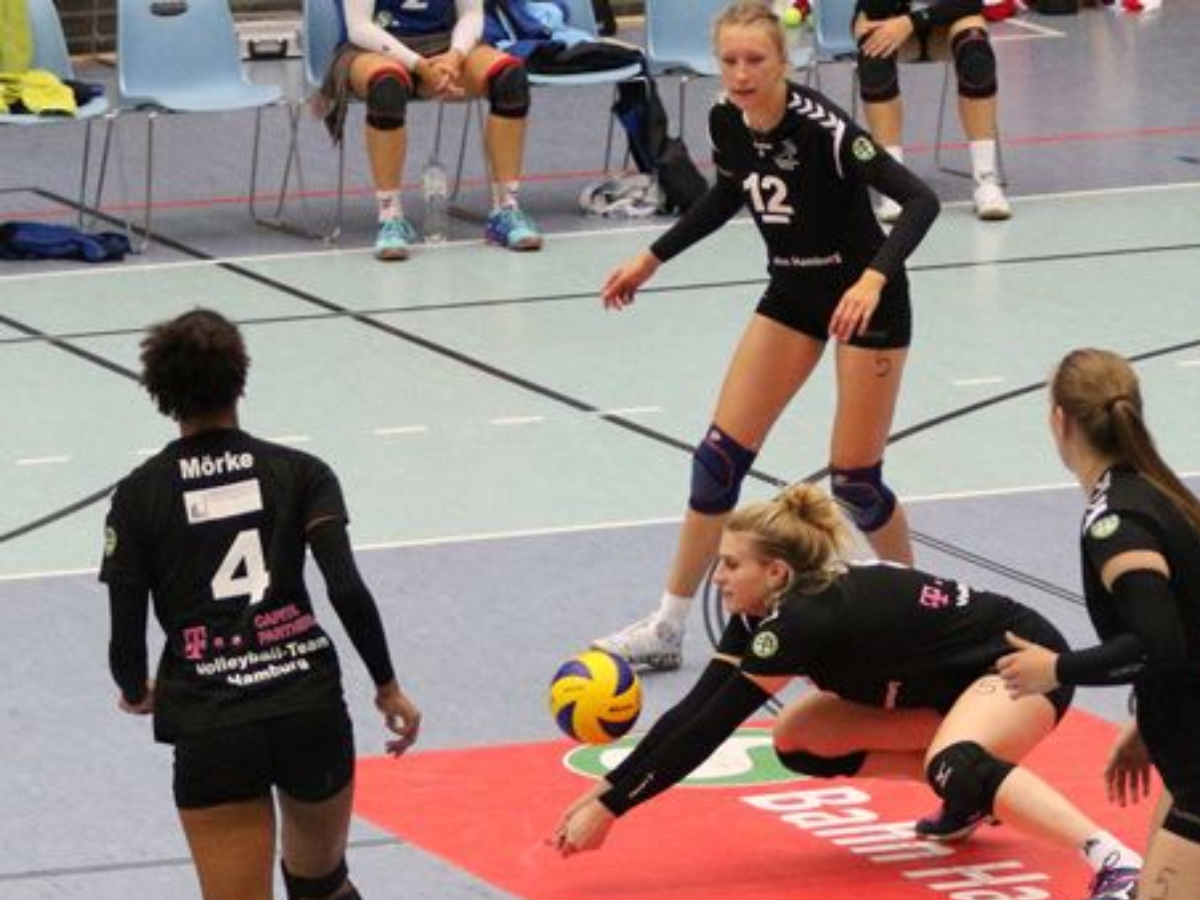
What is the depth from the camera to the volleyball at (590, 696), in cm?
1330.3
